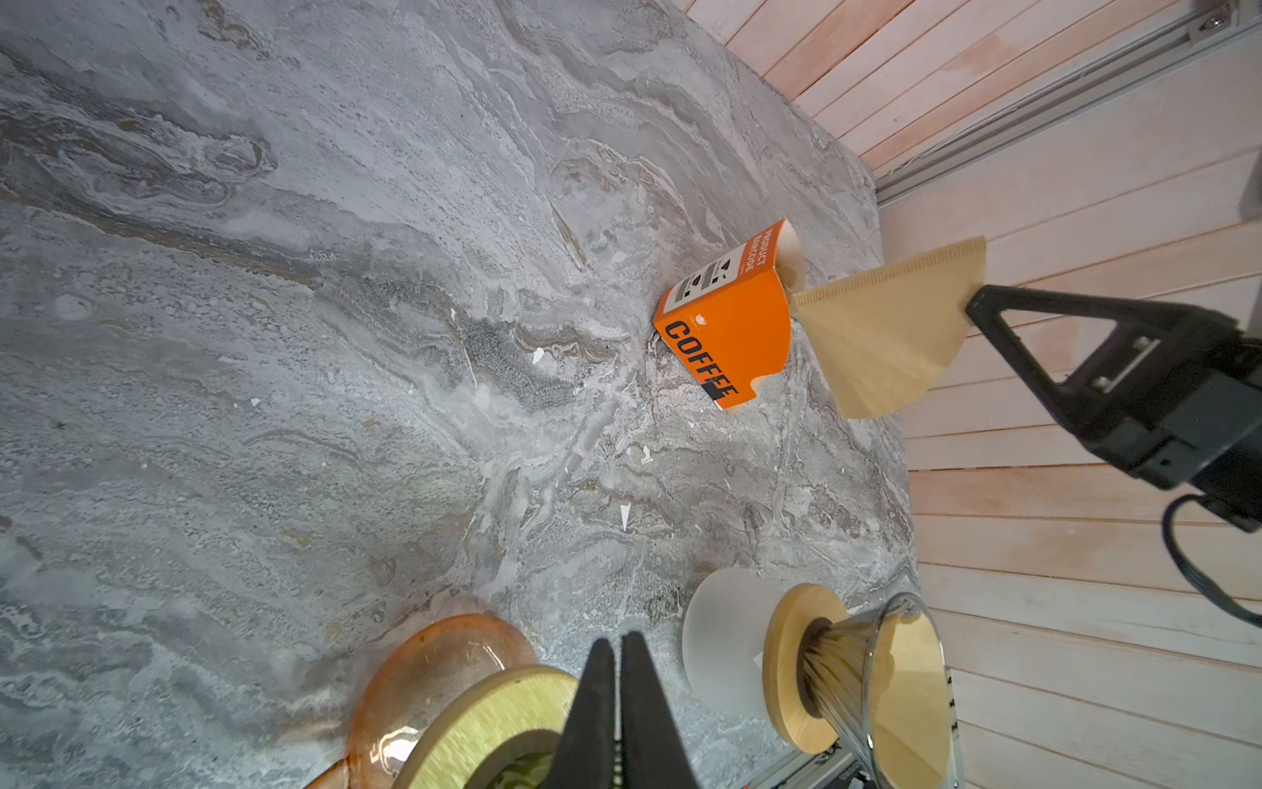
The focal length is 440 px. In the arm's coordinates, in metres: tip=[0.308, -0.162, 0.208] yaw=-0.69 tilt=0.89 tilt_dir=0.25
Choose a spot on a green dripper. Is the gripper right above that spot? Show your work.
Green dripper: pixel (491, 724)
Going straight down, the gripper lands at: (406, 566)
Error right in the image ≈ 0.014 m
Error up in the image ≈ -0.047 m
Image right, in the arm's axes = (cos(yaw), sin(yaw)) = (cos(-0.69), sin(-0.69)) = (0.771, -0.637)
Image up, in the arm's axes = (-sin(yaw), cos(yaw)) = (0.637, 0.771)
Move = error right × image right + error up × image up = 0.014 × (0.771, -0.637) + (-0.047) × (0.637, 0.771) = (-0.019, -0.045) m
Goal = tip + move = (0.308, -0.162) + (-0.019, -0.045) = (0.289, -0.207) m
Distance to move = √((-0.019)² + (-0.045)²) = 0.049 m
Lined up (within 0.02 m)? 0.049 ≥ 0.02, so no
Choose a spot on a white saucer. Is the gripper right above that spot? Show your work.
White saucer: pixel (724, 635)
Going straight down, the gripper lands at: (406, 566)
Error right in the image ≈ 0.210 m
Error up in the image ≈ -0.056 m
Image right, in the arm's axes = (cos(yaw), sin(yaw)) = (cos(-0.69), sin(-0.69)) = (0.771, -0.637)
Image up, in the arm's axes = (-sin(yaw), cos(yaw)) = (0.637, 0.771)
Move = error right × image right + error up × image up = 0.210 × (0.771, -0.637) + (-0.056) × (0.637, 0.771) = (0.126, -0.177) m
Goal = tip + move = (0.308, -0.162) + (0.126, -0.177) = (0.434, -0.339) m
Distance to move = √(0.126² + (-0.177)²) = 0.217 m
Lined up (within 0.02 m)? 0.217 ≥ 0.02, so no
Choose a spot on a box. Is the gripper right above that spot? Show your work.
Box: pixel (730, 327)
Going straight down, the gripper lands at: (406, 566)
Error right in the image ≈ 0.208 m
Error up in the image ≈ 0.158 m
Image right, in the arm's axes = (cos(yaw), sin(yaw)) = (cos(-0.69), sin(-0.69)) = (0.771, -0.637)
Image up, in the arm's axes = (-sin(yaw), cos(yaw)) = (0.637, 0.771)
Move = error right × image right + error up × image up = 0.208 × (0.771, -0.637) + 0.158 × (0.637, 0.771) = (0.261, -0.011) m
Goal = tip + move = (0.308, -0.162) + (0.261, -0.011) = (0.569, -0.173) m
Distance to move = √(0.261² + (-0.011)²) = 0.261 m
Lined up (within 0.02 m)? 0.261 ≥ 0.02, so no
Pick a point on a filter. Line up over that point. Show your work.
Filter: pixel (888, 334)
Going straight down, the gripper lands at: (406, 566)
Error right in the image ≈ 0.236 m
Error up in the image ≈ 0.129 m
Image right, in the arm's axes = (cos(yaw), sin(yaw)) = (cos(-0.69), sin(-0.69)) = (0.771, -0.637)
Image up, in the arm's axes = (-sin(yaw), cos(yaw)) = (0.637, 0.771)
Move = error right × image right + error up × image up = 0.236 × (0.771, -0.637) + 0.129 × (0.637, 0.771) = (0.264, -0.051) m
Goal = tip + move = (0.308, -0.162) + (0.264, -0.051) = (0.572, -0.213) m
Distance to move = √(0.264² + (-0.051)²) = 0.269 m
Lined up already (within 0.02 m)? 0.269 ≥ 0.02, so no
